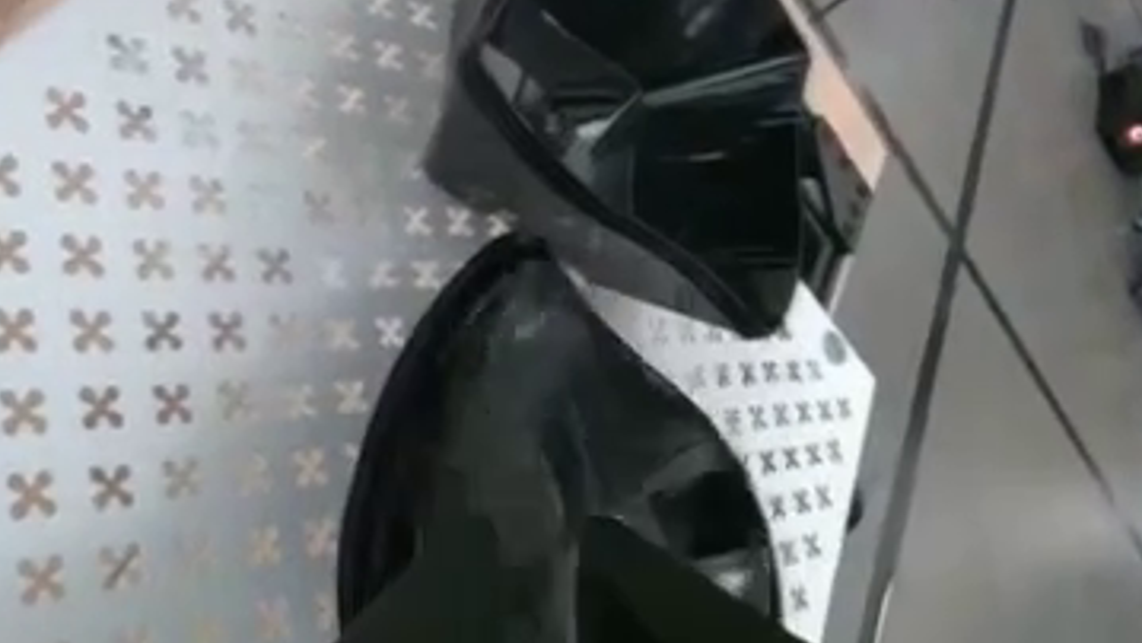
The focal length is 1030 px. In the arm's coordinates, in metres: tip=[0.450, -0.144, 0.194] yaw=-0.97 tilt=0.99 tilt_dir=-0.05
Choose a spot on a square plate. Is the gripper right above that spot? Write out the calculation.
Square plate: pixel (647, 93)
Where the gripper would land: (226, 615)
Error right in the picture ≈ 0.090 m
Error up in the picture ≈ 0.128 m
Picture right, in the arm's axes = (cos(yaw), sin(yaw)) = (cos(-0.97), sin(-0.97)) = (0.565, -0.825)
Picture up, in the arm's axes = (-sin(yaw), cos(yaw)) = (0.825, 0.565)
Move = error right × picture right + error up × picture up = 0.090 × (0.565, -0.825) + 0.128 × (0.825, 0.565) = (0.156, -0.002) m
Target = tip + move = (0.450, -0.144) + (0.156, -0.002) = (0.606, -0.146) m
Length of the move = √(0.156² + (-0.002)²) = 0.156 m
Lined up (within 0.02 m)? 0.156 ≥ 0.02, so no
